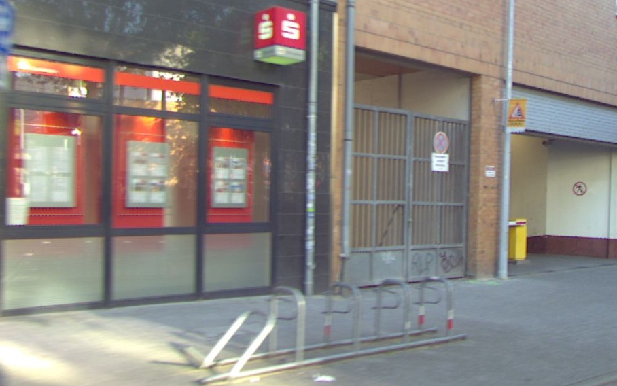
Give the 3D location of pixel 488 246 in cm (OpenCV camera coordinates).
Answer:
(358, 102, 1325)

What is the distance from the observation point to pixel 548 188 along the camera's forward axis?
19.1m

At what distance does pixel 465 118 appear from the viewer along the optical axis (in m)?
13.2

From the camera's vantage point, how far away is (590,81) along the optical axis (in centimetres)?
1570

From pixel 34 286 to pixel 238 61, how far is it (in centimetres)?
389

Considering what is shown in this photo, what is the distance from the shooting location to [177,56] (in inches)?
352

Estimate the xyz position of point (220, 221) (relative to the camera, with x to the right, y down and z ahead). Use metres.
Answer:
(-1.22, 0.39, 9.46)

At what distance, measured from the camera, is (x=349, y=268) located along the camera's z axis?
11.2 metres

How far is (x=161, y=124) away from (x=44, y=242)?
276 cm

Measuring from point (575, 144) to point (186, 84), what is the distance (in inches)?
526

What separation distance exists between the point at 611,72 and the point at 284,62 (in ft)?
33.2

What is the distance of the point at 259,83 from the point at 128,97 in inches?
74.0

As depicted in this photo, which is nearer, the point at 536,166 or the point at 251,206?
the point at 251,206

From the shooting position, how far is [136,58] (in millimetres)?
8560

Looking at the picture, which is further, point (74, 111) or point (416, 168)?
point (416, 168)

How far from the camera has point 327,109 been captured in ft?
34.5

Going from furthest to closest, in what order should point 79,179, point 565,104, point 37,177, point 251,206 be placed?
point 565,104 > point 251,206 > point 79,179 > point 37,177

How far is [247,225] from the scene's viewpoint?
9.70 m

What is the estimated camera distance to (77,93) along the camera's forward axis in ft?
30.5

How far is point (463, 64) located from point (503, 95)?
3.63ft

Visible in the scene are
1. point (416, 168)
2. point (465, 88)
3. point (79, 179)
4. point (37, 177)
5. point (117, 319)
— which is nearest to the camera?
point (117, 319)

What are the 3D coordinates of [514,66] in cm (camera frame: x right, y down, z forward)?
(421, -250, 1370)

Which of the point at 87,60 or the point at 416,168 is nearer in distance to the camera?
the point at 87,60
